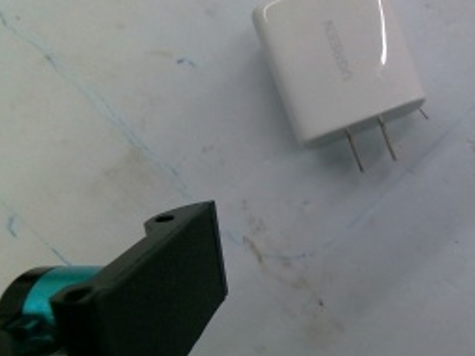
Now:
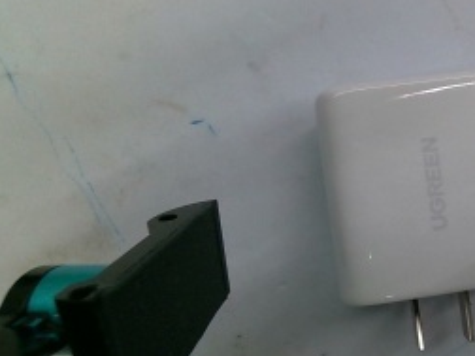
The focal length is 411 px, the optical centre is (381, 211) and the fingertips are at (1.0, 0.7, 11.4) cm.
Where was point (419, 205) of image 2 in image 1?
[331, 66]
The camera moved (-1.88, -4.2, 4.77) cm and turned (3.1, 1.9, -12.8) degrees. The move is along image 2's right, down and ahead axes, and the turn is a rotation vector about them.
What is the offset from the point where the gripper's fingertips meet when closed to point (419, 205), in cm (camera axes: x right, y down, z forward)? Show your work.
Match in image 1: (331, 66)
Lens distortion: small
Corrected for the turn = (331, 66) rotated by (-3.1, -1.9, 12.8) degrees = (349, 81)
Parallax in y = 81 - 205 = -124 px
Pixels from centre = 81 - 211 = -130 px
Depth = (focal length * move down - pixels from centre * move ahead) / parallax = (411 * (-4.2) - (-130) * 4.77) / (-124) = (-1726.2 - (-620.1)) / (-124) = -1106.1 / (-124) = 8.9 cm
Right of the camera = (x - centre x) * depth / focal length = (419 - 381) * 8.9 / 411 = 0.8 cm
Down from the camera = (y - centre y) * depth / focal length = (205 - 211) * 8.9 / 411 = -0.1 cm
From the fingertips = (right, down, depth) - fingertips = (0.8, -0.1, 8.9) - (1.0, 0.7, 11.4) = (-0.2, -0.8, -2.5) cm
If I closed now, would that point be between the fingertips? maybe
